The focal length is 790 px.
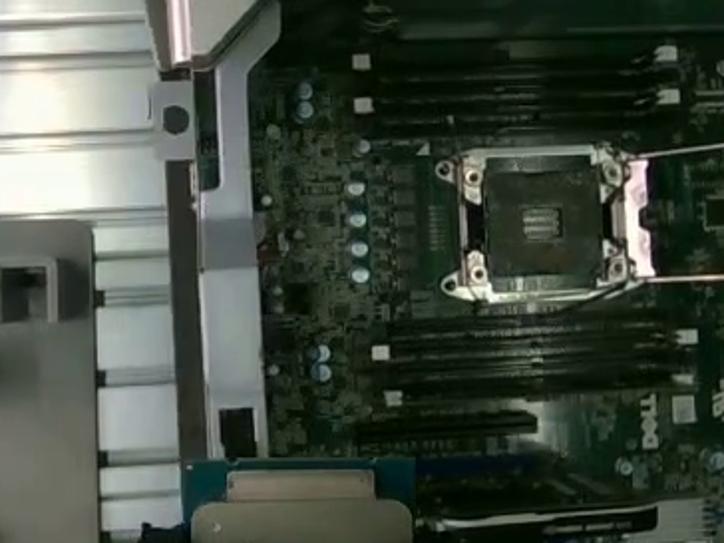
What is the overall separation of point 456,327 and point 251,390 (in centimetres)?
18.4

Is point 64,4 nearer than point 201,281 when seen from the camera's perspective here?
No

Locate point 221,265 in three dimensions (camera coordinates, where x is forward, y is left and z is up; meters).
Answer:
(0.223, 0.040, 0.002)

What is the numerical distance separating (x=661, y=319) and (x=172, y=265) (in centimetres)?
24.1

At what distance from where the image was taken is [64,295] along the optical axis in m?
0.35

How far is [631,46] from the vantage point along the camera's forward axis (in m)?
0.41

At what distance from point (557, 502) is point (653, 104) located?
196mm

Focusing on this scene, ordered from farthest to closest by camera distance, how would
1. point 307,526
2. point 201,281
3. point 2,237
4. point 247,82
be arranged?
point 2,237 → point 247,82 → point 201,281 → point 307,526

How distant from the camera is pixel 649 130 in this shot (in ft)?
1.34

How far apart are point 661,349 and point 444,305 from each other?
0.357ft

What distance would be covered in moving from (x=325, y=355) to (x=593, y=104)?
181 millimetres

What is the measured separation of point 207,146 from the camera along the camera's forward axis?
0.24 metres

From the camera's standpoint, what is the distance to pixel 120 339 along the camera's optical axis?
0.38m

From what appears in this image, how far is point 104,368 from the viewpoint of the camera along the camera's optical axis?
37.7 cm

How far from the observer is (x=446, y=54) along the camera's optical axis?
390 millimetres

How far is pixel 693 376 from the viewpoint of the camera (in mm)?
414

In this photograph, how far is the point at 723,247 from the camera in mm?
418

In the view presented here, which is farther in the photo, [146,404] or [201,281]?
[146,404]

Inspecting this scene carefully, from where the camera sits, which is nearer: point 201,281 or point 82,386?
point 201,281

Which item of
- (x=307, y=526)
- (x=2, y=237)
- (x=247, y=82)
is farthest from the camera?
(x=2, y=237)

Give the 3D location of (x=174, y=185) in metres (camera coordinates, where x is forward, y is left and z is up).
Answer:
(0.366, 0.089, 0.041)

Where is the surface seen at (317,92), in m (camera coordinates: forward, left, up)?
(0.380, 0.022, 0.087)

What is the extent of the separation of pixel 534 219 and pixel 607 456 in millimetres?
122
